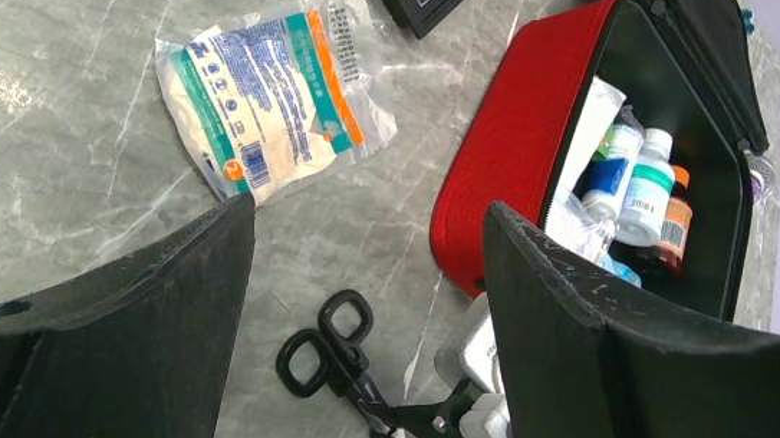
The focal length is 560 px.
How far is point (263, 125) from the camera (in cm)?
28.3
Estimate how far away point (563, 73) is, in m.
0.354
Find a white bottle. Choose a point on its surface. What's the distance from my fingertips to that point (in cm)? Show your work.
Where the fingertips would meet: pixel (367, 211), depth ≈ 14.9 cm
White bottle: pixel (652, 183), depth ≈ 45.8 cm
Forward = object depth - fingertip depth = 45.8 - 14.9 = 30.9 cm
Right of the fingertips ≈ 22.1 cm
Down from the fingertips ≈ 1.4 cm
Straight-line distance = √(forward² + right² + down²) = √(30.9² + 22.1² + 1.4²) = 38.0 cm
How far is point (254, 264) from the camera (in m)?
0.287
